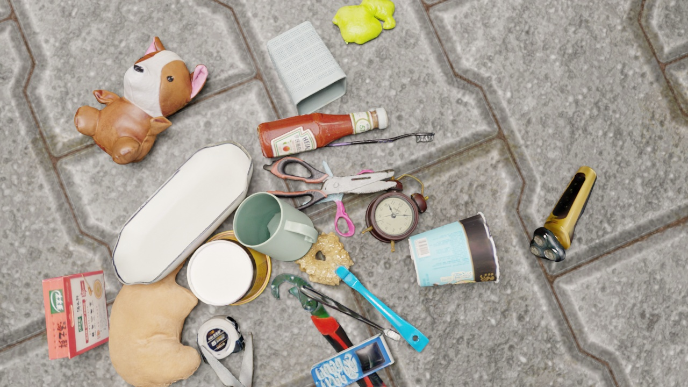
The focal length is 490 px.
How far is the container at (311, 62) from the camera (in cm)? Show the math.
Edge pixels: (288, 30), (326, 104)
Actual size across the line of sight ≈ 13.3 cm
Size in pixels = √((326 - 288)² + (104 - 30)²) = 83 px
Depth = focal length × actual size / size in pixels = 490 × 13.3 / 83 = 78.5 cm
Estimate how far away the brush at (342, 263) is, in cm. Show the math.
Edge pixels: (318, 237), (419, 351)
Actual size across the line of sight ≈ 23.9 cm
Size in pixels = √((419 - 318)² + (351 - 237)²) = 152 px
Depth = focal length × actual size / size in pixels = 490 × 23.9 / 152 = 77.0 cm
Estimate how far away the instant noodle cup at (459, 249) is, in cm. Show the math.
Edge pixels: (414, 266), (494, 245)
Actual size across the line of sight ≈ 12.8 cm
Size in pixels = √((494 - 414)² + (266 - 245)²) = 83 px
Depth = focal length × actual size / size in pixels = 490 × 12.8 / 83 = 75.6 cm
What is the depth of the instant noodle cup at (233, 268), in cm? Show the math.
Edge pixels: (186, 268), (271, 268)
Actual size across the line of sight ≈ 12.7 cm
Size in pixels = 271 - 186 = 85 px
Depth = focal length × actual size / size in pixels = 490 × 12.7 / 85 = 73.2 cm
